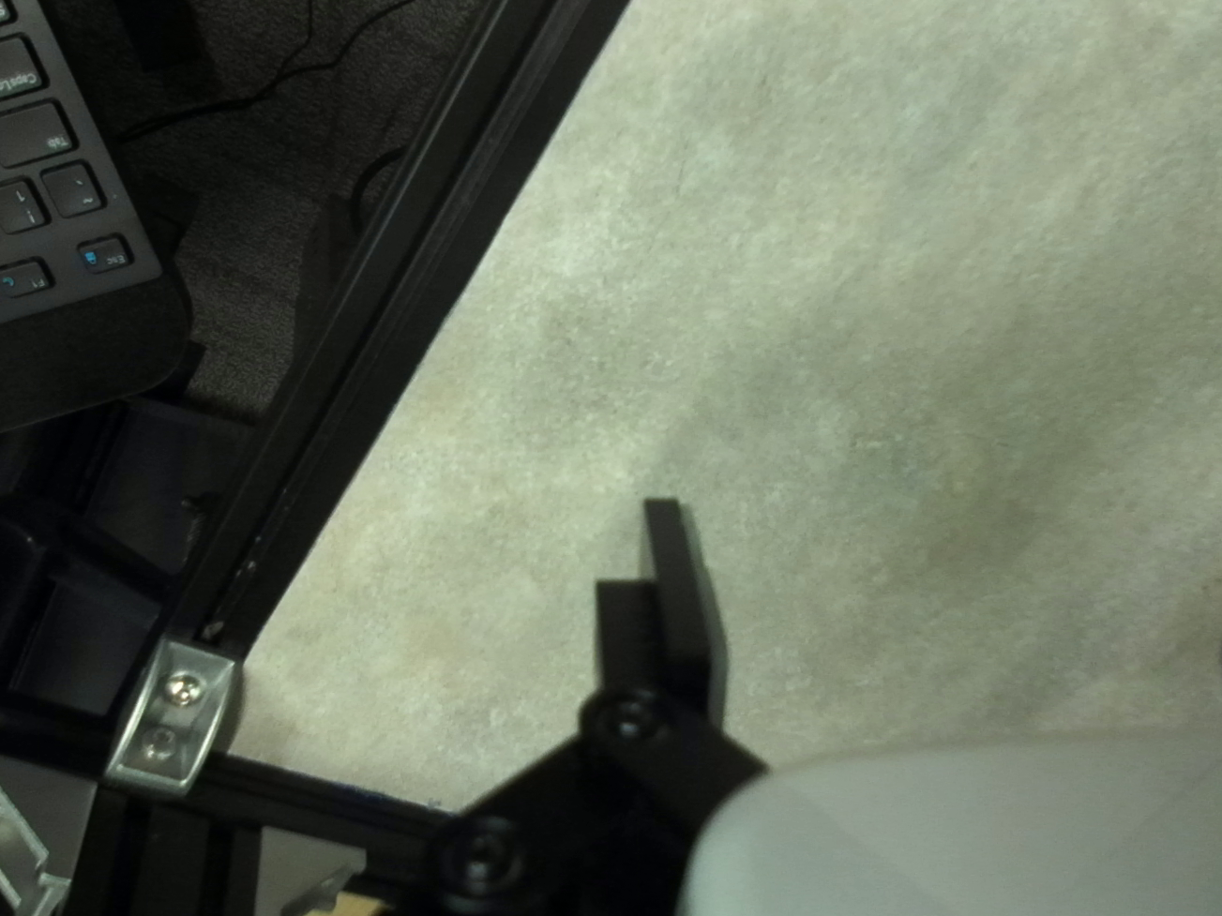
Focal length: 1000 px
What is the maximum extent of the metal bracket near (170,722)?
That's around 3.5 cm.
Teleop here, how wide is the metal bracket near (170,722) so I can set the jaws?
That'd be about 2.0 cm.
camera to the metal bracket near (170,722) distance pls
Looks like 23.9 cm.
